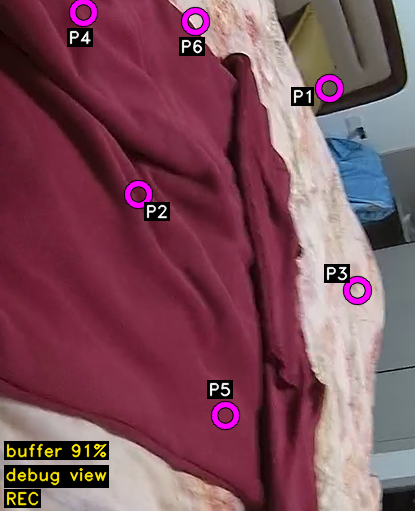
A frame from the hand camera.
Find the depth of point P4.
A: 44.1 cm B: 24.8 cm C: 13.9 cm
B
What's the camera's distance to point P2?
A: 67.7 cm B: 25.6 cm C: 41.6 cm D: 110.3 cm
B
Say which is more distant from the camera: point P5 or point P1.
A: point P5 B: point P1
B
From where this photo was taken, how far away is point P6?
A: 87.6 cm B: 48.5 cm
B
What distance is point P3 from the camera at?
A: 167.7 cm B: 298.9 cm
A
